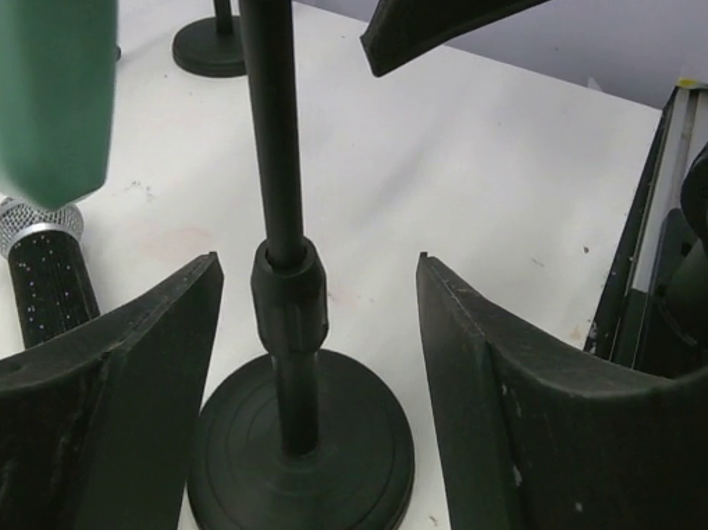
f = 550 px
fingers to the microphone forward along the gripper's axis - 10.3 cm.
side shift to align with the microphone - 16.9 cm left.
